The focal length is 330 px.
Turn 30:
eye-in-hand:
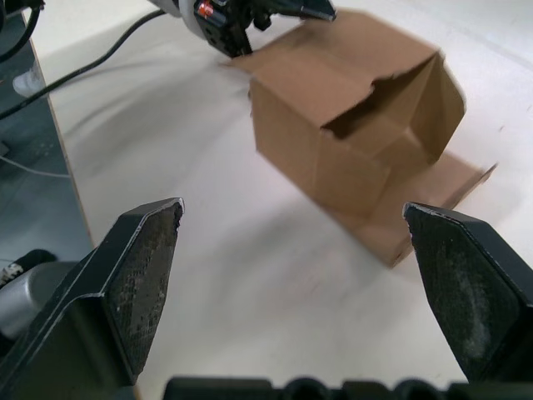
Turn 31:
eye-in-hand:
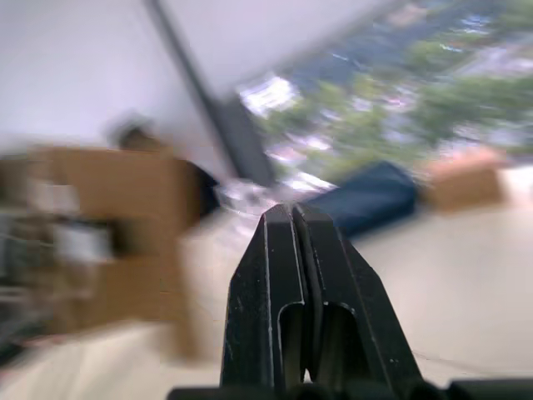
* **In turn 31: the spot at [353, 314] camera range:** 2 in.
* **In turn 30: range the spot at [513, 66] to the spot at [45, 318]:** 13 in.
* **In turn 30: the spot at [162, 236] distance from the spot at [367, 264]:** 5 in.
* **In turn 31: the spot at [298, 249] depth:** 3 in.
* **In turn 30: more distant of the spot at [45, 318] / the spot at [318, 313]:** The spot at [318, 313].
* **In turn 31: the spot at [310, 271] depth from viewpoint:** 3 in.
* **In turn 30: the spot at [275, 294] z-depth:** 7 in.
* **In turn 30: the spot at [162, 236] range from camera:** 3 in.
